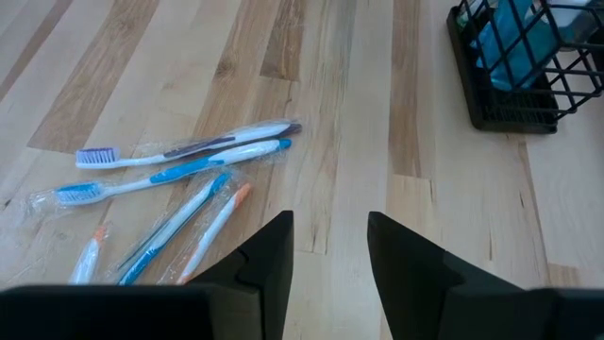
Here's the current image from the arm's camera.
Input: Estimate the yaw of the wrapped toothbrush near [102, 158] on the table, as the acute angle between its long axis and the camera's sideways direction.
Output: 16°
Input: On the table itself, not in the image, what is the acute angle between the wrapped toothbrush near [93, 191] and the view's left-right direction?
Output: 19°
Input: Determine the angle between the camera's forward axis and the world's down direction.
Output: 25°
